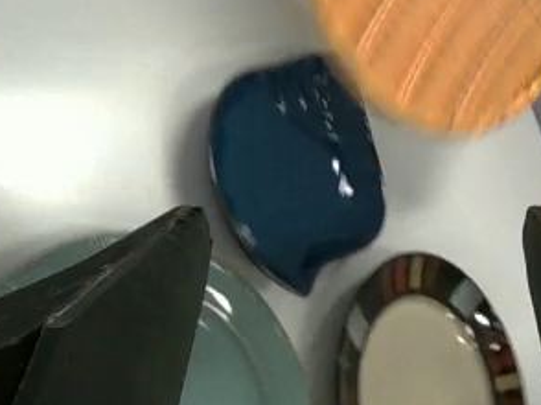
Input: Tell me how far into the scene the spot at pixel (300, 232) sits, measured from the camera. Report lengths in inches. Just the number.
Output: 19.6
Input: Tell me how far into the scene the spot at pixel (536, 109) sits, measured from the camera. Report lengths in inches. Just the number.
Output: 33.7
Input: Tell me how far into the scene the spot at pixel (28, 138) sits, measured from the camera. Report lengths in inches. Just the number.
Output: 16.2
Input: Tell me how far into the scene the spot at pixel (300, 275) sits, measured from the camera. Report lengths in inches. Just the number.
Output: 18.6
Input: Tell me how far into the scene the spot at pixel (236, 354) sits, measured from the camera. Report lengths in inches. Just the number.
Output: 17.5
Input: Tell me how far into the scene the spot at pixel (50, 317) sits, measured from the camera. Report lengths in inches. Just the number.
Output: 3.8
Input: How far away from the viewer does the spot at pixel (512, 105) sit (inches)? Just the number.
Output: 12.1
